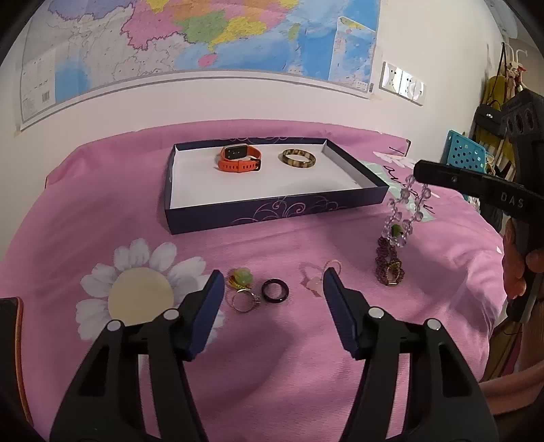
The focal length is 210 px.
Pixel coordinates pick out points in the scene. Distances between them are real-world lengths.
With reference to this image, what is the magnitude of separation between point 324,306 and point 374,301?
5.0 cm

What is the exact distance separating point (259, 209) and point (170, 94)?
31.9cm

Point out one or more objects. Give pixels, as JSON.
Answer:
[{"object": "small green bead", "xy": [395, 230]}, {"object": "green-stone ring", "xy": [241, 277]}, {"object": "mottled amber bangle", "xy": [298, 158]}, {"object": "silver ring", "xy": [244, 301]}, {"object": "pale pink ring", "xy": [316, 285]}, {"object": "black ring", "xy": [275, 290]}]

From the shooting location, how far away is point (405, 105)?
1.691ft

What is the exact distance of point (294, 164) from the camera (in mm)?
341

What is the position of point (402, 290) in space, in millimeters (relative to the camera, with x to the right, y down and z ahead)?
(130, 71, 173)

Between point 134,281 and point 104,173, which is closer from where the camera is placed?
point 134,281

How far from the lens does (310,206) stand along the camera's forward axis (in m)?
0.240

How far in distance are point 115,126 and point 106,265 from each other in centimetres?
32.8

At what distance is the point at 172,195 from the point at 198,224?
77 mm

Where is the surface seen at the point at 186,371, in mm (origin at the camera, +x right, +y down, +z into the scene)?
(-57, 101, 102)

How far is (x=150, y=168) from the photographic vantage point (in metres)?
0.297

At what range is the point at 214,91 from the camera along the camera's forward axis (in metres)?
0.352

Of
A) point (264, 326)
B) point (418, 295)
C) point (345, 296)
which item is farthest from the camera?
point (418, 295)

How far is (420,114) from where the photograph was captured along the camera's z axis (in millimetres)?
558

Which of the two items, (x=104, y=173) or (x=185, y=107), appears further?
(x=185, y=107)

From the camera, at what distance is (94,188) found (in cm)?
23.9

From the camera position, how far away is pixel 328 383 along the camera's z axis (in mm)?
106
